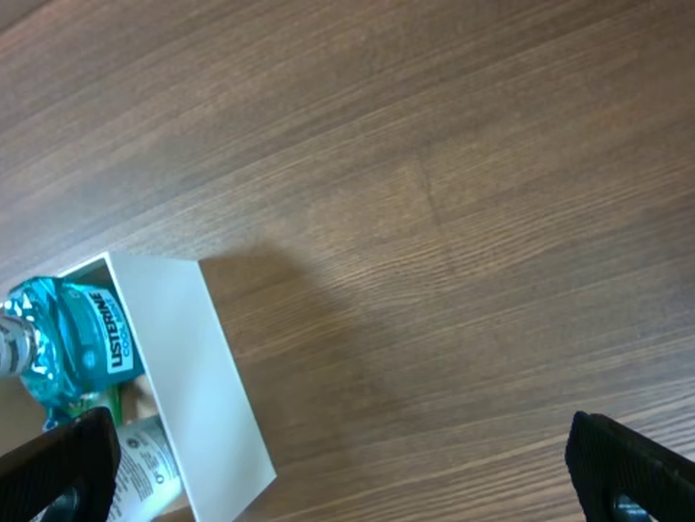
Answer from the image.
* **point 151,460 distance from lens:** 26.8 centimeters
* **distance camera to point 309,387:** 36.2 centimeters
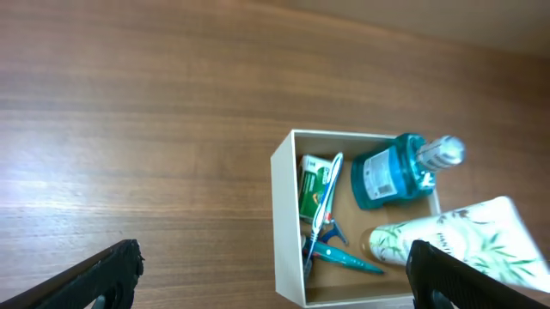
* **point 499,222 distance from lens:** 23.1 centimeters
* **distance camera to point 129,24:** 42.8 centimeters
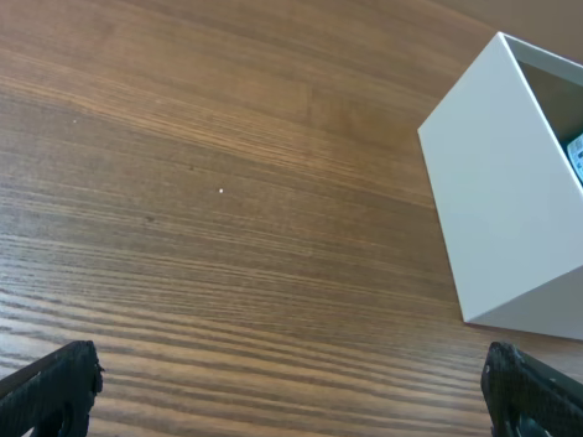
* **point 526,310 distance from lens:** 24.4 centimeters
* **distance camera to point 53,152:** 23.0 centimeters
